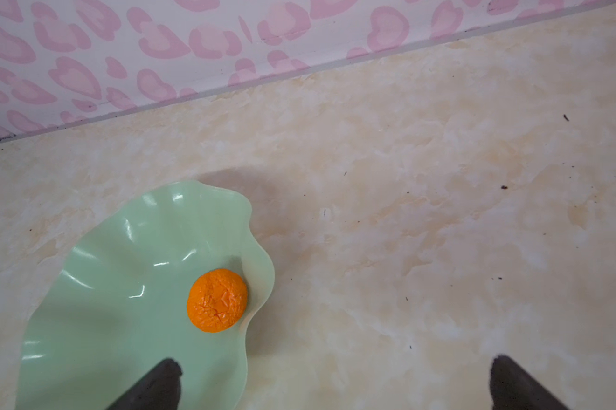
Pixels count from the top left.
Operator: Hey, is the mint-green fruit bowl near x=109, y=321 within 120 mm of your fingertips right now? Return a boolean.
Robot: False
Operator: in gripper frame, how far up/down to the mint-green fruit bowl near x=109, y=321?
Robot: Down by 6.0 in.
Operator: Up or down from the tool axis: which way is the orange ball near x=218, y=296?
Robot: Down.
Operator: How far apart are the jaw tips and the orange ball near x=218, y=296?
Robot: 7.6 in.
